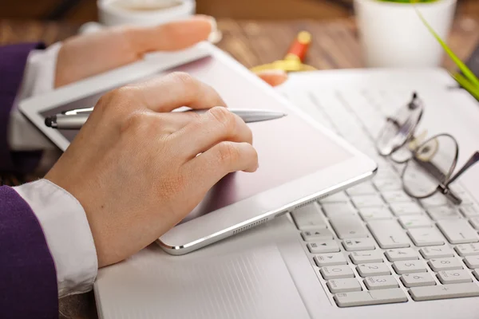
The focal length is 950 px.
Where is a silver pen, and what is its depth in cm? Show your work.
Location: (83, 115)
Opposite edges: (45, 120), (284, 115)
Apparent size = sqrt((284 - 45)^2 + (120 - 115)^2) = 239 px
True size: about 13.9 cm
Depth = focal length * true size / apparent size = 950 * 13.9 / 239 = 55.3 cm
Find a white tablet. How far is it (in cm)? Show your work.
Location: (275, 143)
Opposite edges: (24, 100), (359, 182)
Apparent size = sqrt((359 - 24)^2 + (182 - 100)^2) = 345 px
True size: about 19.6 cm
Depth = focal length * true size / apparent size = 950 * 19.6 / 345 = 54.0 cm
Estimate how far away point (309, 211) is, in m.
0.530
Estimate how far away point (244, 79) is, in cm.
61.2
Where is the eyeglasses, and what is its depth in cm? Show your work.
Location: (421, 154)
Opposite edges: (391, 117), (460, 203)
Apparent size = sqrt((460 - 391)^2 + (203 - 117)^2) = 110 px
True size: about 6.6 cm
Depth = focal length * true size / apparent size = 950 * 6.6 / 110 = 57.0 cm
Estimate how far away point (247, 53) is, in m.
0.777
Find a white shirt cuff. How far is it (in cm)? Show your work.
Location: (64, 234)
Opposite edges: (41, 179), (87, 291)
Apparent size = sqrt((87 - 41)^2 + (291 - 179)^2) = 121 px
True size: about 6.1 cm
Depth = focal length * true size / apparent size = 950 * 6.1 / 121 = 47.9 cm
